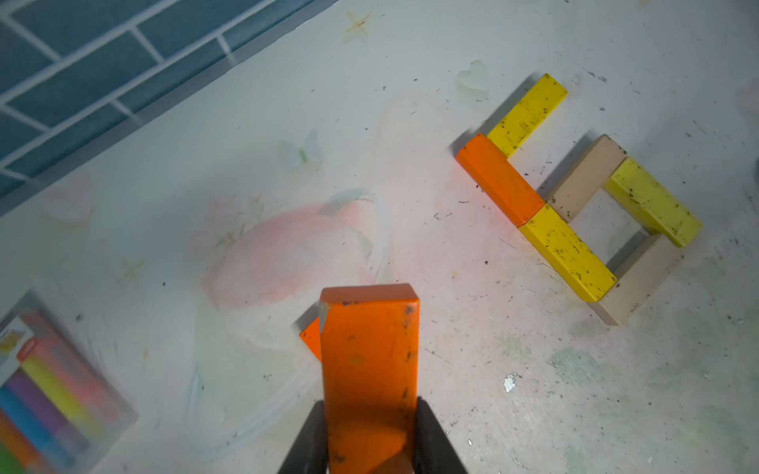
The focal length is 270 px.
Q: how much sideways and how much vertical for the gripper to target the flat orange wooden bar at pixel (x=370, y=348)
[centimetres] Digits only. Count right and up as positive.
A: -0.1, +3.1
